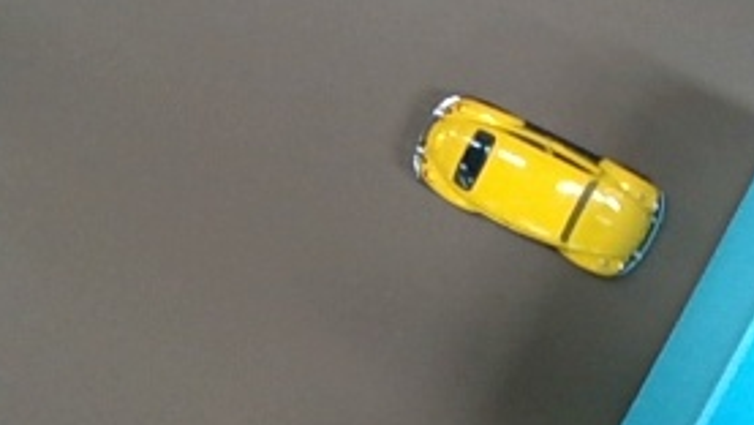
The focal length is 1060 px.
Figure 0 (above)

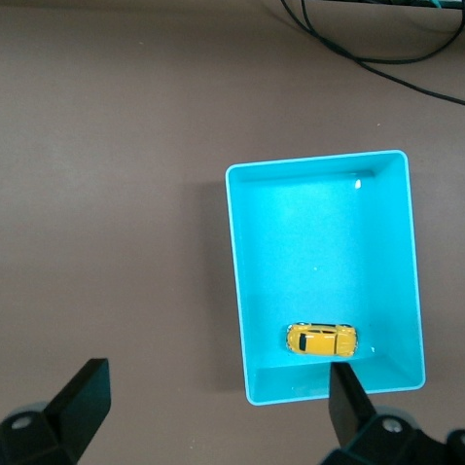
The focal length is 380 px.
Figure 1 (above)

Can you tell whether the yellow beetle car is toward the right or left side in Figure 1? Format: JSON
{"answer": "right"}
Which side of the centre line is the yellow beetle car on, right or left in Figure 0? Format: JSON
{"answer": "right"}
